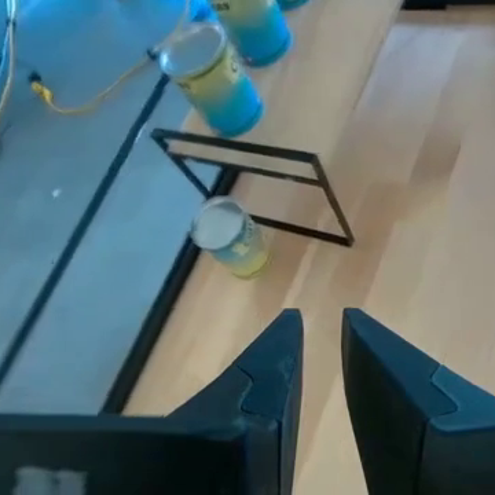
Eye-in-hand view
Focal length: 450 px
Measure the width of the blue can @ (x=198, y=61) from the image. 2.4 inches.
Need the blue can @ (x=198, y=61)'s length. 4.5 inches.
